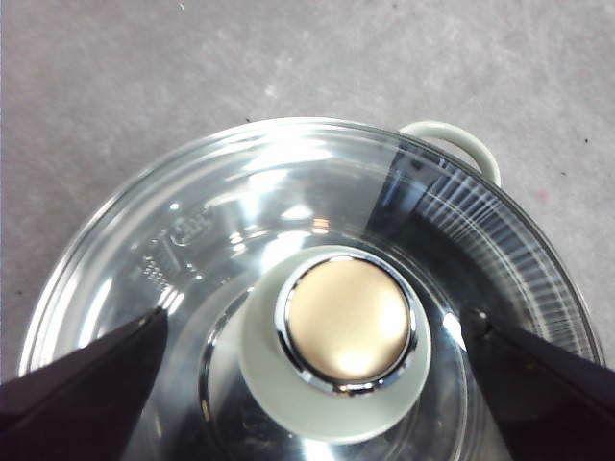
If detections are sorted by top-left-origin y in descending order, which comes first, the pot handle or the lid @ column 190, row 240?
=> the lid
Which piece, right or left, would the lid land in if the picture were sliced top to bottom at a point between the pot handle and the lid?
=> left
To check whether a tray fits between them, you run a ruler from the lid toward the pot handle. Which way in the picture does it point, right or left?
=> right
